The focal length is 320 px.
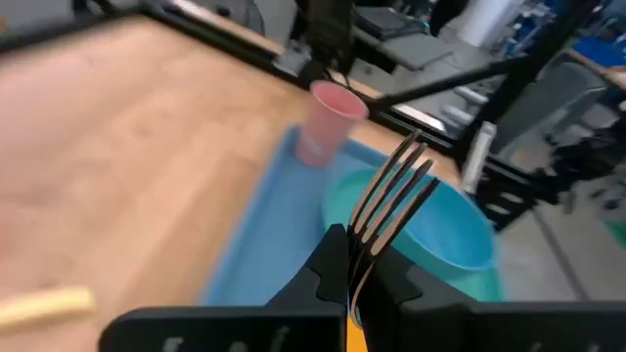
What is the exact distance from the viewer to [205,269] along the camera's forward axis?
0.30 m

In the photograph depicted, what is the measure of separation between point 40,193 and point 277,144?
0.937 ft

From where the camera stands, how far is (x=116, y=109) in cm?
40.5

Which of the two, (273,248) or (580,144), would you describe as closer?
(273,248)

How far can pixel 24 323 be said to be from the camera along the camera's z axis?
220 millimetres

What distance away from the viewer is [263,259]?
331 mm

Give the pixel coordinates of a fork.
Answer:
[393, 188]

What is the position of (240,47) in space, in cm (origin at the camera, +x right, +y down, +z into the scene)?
(-15.4, -27.0, 64.4)

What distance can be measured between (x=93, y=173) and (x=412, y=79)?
2.779 ft

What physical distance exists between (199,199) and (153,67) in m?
0.28

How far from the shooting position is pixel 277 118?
53.6 cm

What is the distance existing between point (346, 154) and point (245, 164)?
7.31 inches

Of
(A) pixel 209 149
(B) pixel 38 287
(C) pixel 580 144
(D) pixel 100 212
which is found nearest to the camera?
(B) pixel 38 287

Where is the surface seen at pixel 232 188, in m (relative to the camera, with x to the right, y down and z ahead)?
(-0.102, 0.010, 0.387)

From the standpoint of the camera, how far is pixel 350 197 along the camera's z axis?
0.44 m

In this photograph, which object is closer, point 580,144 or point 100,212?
point 100,212

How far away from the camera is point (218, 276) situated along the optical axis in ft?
0.96

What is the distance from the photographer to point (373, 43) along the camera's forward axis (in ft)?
2.99
